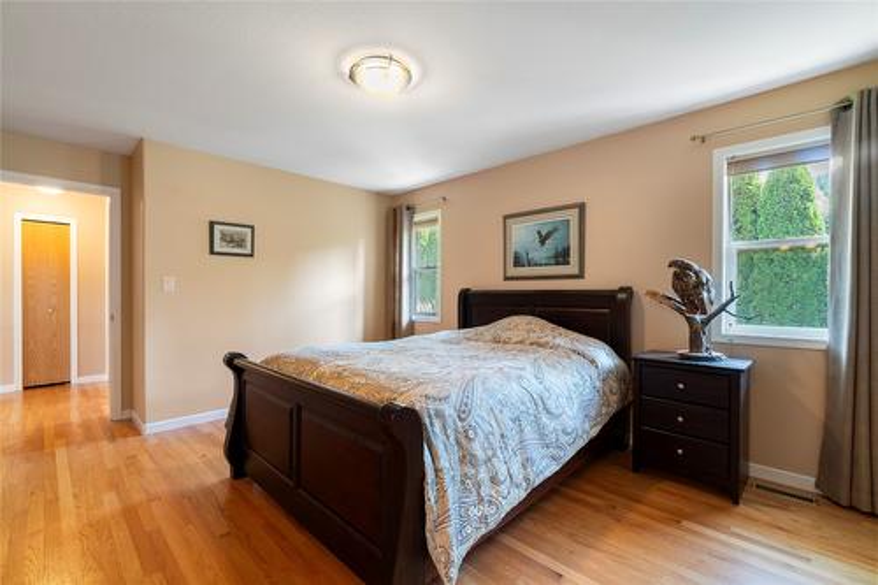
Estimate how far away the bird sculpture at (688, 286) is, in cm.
250.8
